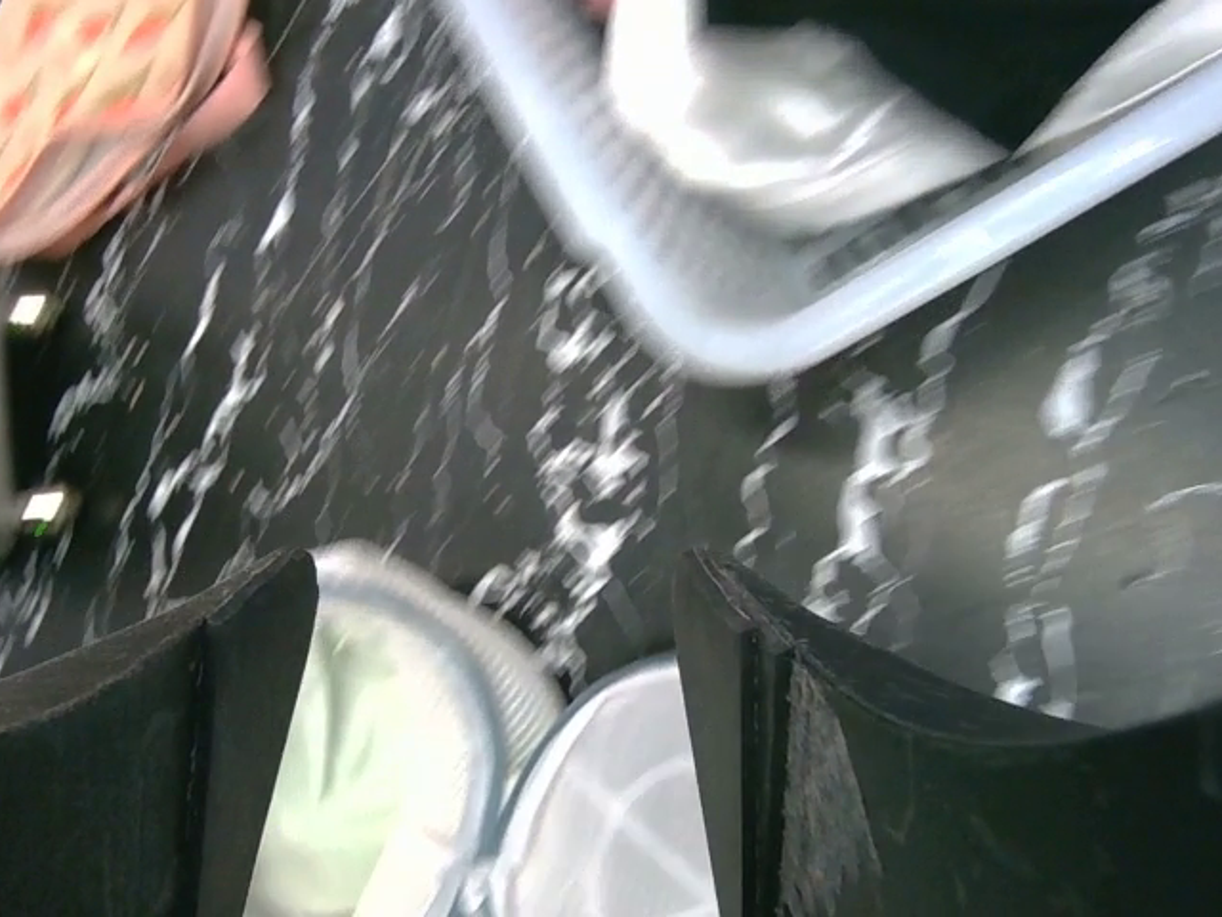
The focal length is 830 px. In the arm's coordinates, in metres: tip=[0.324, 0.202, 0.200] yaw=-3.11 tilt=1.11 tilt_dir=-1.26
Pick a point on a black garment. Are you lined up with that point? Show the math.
Black garment: pixel (993, 56)
Spot straight below the gripper: (740, 579)
Offset right in the picture ≈ 0.094 m
Offset up in the picture ≈ 0.137 m
Picture right, in the arm's axes = (cos(yaw), sin(yaw)) = (cos(-3.11), sin(-3.11)) = (-1.000, -0.032)
Picture up, in the arm's axes = (-sin(yaw), cos(yaw)) = (0.032, -1.000)
Move = offset right × picture right + offset up × picture up = 0.094 × (-1.000, -0.032) + 0.137 × (0.032, -1.000) = (-0.090, -0.140) m
New position = tip + move = (0.324, 0.202) + (-0.090, -0.140) = (0.234, 0.062) m
Length of the move = √((-0.090)² + (-0.140)²) = 0.166 m
Lined up (within 0.02 m)? 0.166 ≥ 0.02, so no
